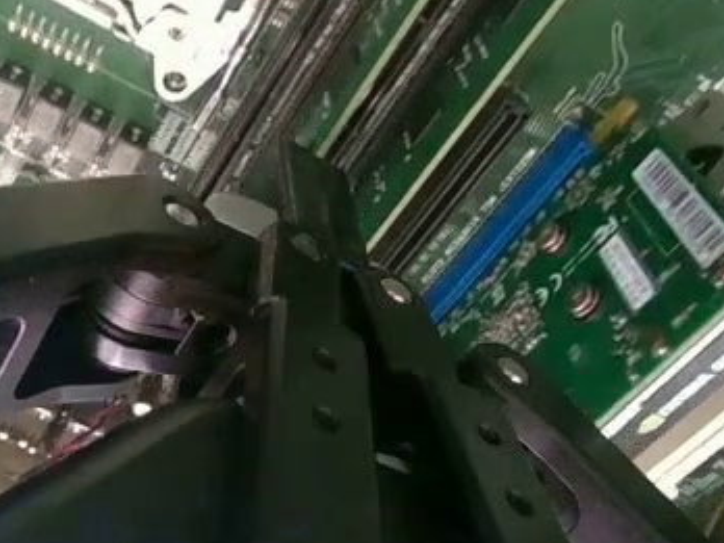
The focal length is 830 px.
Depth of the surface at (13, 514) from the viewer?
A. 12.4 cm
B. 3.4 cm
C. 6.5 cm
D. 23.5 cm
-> C. 6.5 cm
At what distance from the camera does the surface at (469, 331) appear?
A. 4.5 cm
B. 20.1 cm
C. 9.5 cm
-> B. 20.1 cm
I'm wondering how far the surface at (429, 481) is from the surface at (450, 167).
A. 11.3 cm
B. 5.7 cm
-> A. 11.3 cm
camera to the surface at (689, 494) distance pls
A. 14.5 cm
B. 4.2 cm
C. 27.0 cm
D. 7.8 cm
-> C. 27.0 cm
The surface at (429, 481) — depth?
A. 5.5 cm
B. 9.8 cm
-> B. 9.8 cm
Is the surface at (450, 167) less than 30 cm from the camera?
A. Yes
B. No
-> A. Yes
